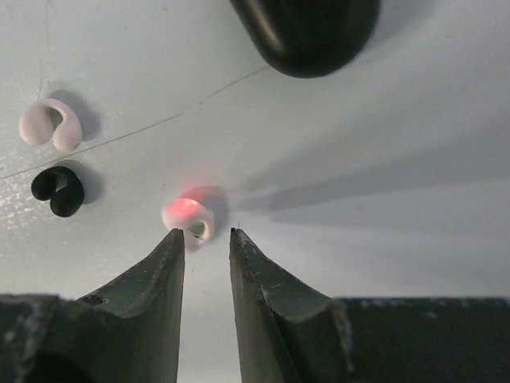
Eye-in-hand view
Operator: Determine whether the black case at column 308, row 33 is positioned to the right of the gripper in the frame.
Robot: yes
Operator: Please identify which of the black bud at column 58, row 189 and the white earbud at column 189, row 215 is closest to the gripper fingertips.
Robot: white earbud
